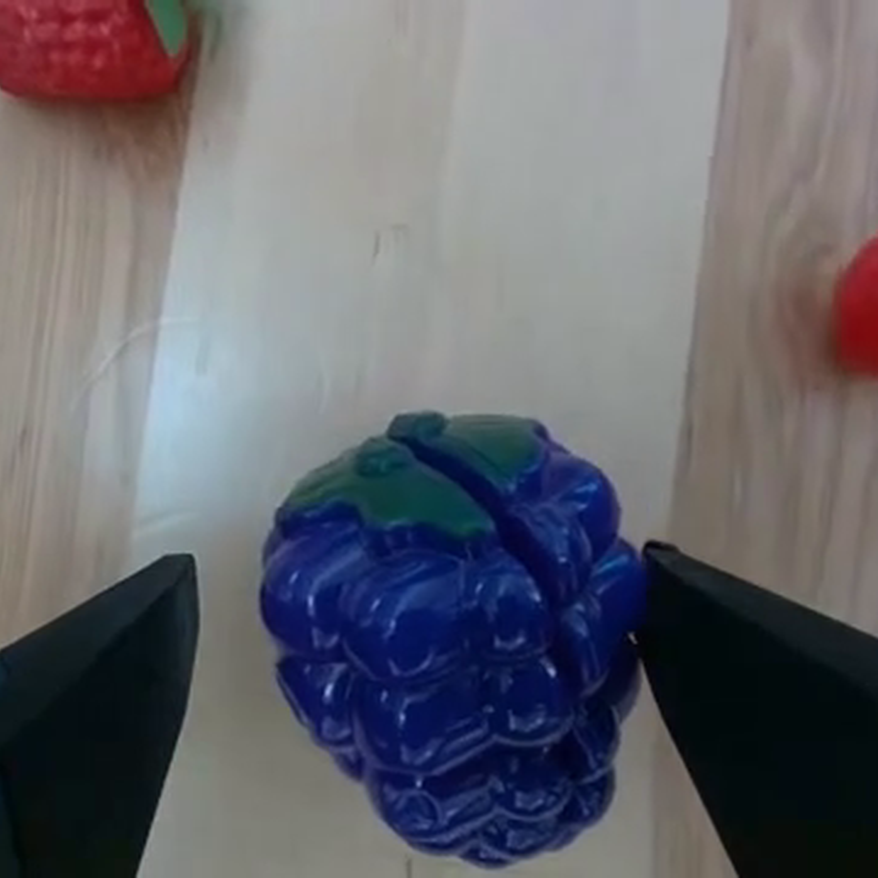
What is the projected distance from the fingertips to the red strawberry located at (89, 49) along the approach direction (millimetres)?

30

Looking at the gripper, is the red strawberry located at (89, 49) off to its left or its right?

left

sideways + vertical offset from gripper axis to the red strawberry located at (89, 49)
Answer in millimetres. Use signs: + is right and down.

(-46, -71)

